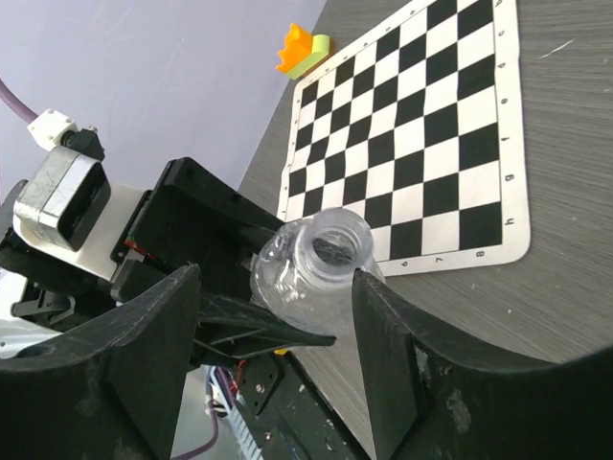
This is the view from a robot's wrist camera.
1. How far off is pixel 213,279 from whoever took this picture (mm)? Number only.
265
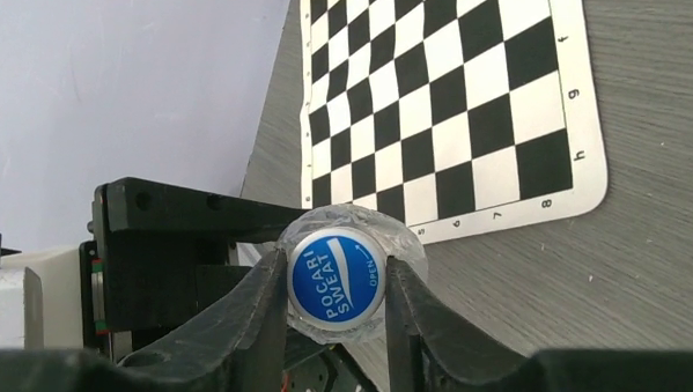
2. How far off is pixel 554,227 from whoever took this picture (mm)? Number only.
294
